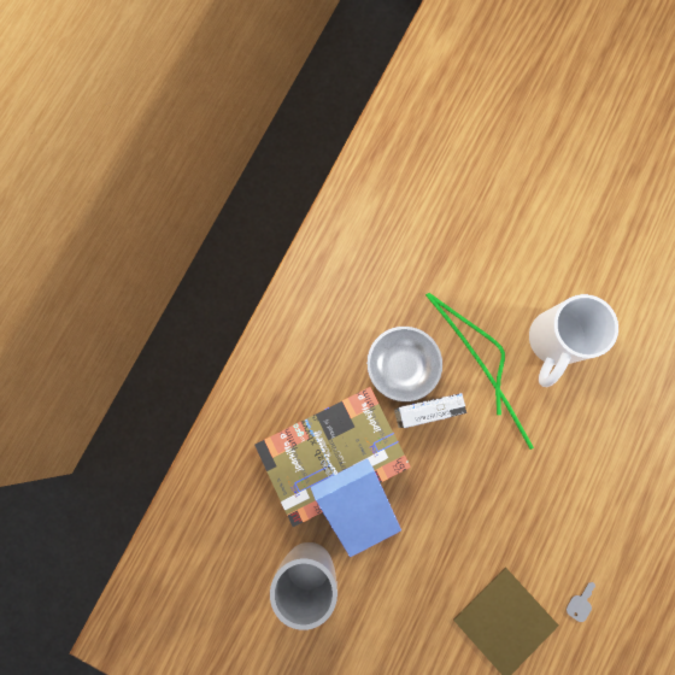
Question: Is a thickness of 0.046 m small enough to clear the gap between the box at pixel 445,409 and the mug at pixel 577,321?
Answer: Yes

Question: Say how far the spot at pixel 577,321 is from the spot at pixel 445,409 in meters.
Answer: 0.205 m

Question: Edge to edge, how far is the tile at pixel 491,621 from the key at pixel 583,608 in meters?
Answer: 0.016 m

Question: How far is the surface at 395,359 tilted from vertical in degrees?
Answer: 90°

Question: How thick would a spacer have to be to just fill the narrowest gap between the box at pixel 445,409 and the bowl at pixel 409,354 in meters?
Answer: 0.004 m

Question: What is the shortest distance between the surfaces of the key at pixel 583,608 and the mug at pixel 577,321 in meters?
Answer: 0.222 m

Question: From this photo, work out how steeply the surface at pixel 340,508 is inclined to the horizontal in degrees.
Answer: 46°

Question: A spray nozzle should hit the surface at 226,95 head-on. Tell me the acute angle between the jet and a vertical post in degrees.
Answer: 90°

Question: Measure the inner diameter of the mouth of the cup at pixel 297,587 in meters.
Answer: 0.054 m

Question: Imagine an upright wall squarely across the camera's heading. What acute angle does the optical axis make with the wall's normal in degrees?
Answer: 81°

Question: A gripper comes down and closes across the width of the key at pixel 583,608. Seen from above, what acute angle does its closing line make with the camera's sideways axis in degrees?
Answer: 33°

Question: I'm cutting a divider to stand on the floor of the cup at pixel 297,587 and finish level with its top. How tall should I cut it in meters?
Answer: 0.097 m

